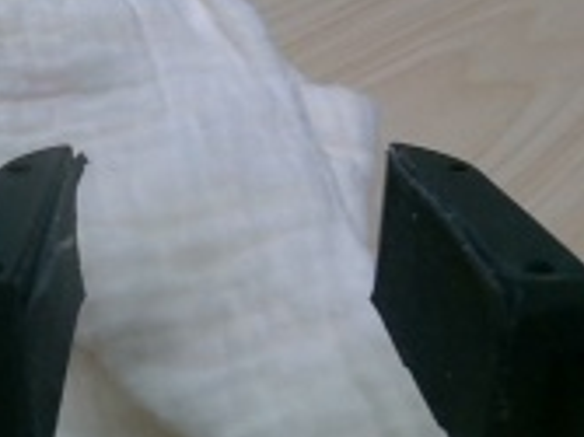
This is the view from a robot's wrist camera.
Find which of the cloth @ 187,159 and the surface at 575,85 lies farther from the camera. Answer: surface at 575,85
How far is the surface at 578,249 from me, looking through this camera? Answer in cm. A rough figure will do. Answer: 23
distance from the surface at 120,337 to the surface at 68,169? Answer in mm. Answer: 67
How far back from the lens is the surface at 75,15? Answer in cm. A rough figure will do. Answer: 17
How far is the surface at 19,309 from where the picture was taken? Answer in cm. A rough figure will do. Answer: 7
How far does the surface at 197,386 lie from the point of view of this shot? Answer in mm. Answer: 149
